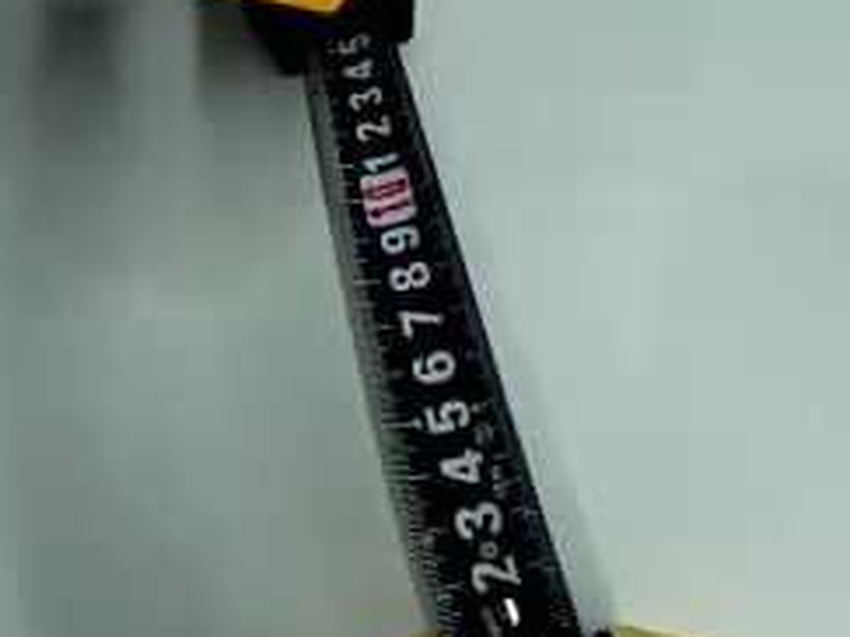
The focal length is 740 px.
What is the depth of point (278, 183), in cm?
17.2
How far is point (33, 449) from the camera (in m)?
0.15
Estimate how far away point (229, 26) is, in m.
0.20
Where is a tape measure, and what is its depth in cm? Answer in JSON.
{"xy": [487, 568], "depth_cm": 11.7}
